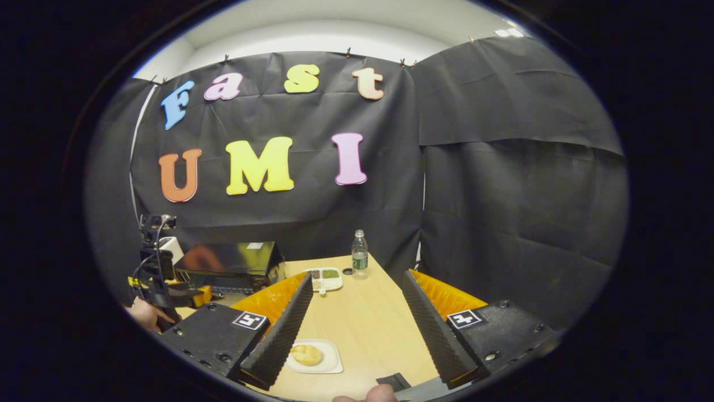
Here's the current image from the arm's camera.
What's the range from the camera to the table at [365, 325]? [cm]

40.5 centimeters.

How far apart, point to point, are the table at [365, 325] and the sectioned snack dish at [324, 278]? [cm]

27.6 centimeters.

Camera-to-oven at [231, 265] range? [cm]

39.2 centimeters.

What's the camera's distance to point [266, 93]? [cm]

75.3 centimeters.

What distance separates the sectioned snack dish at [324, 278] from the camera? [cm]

63.0 centimeters.

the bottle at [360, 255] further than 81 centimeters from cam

No.

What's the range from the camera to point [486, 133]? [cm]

63.6 centimeters.

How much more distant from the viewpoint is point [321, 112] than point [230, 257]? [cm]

44.7 centimeters.

